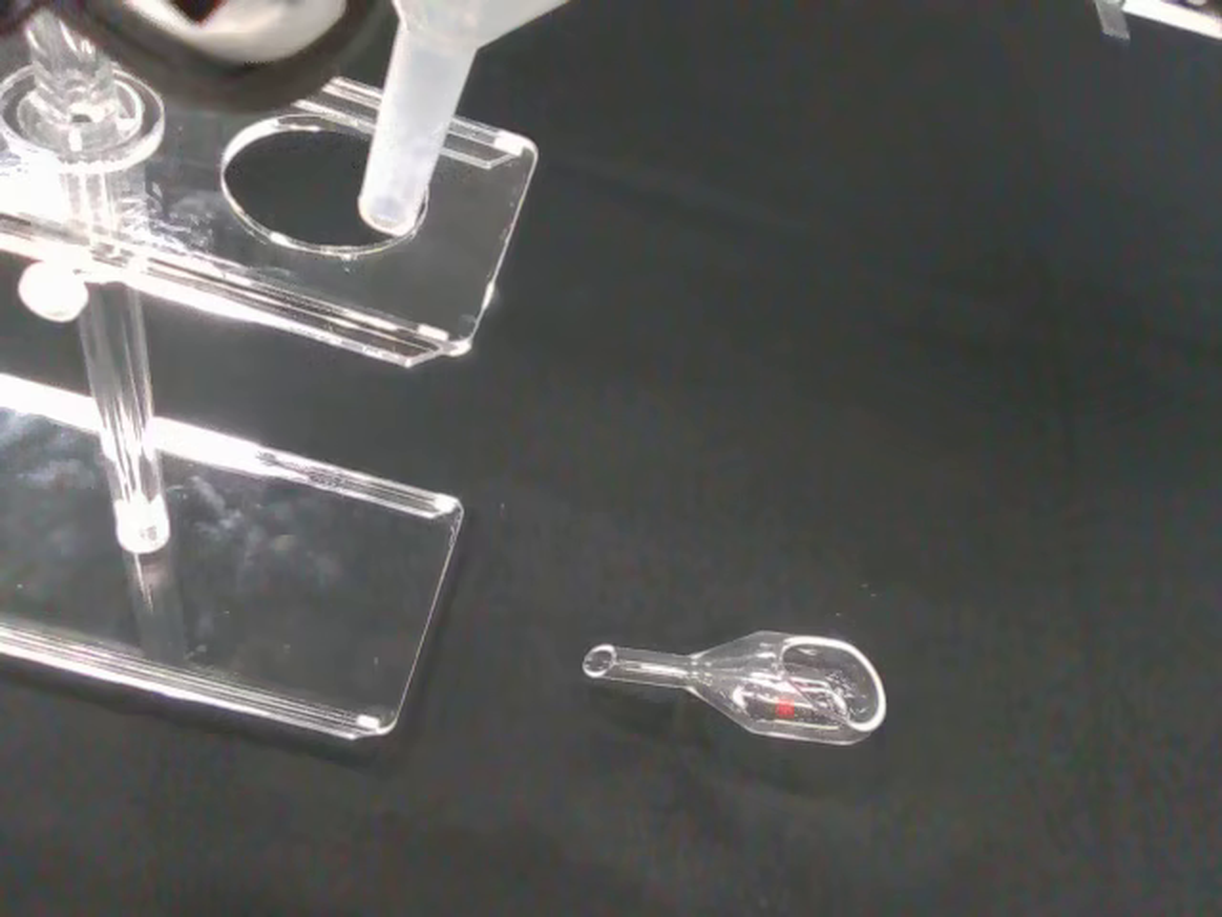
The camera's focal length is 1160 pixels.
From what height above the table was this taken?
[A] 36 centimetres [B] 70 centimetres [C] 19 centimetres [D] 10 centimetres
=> A
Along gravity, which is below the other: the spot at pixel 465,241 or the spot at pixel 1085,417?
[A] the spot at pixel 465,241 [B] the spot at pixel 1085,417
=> B
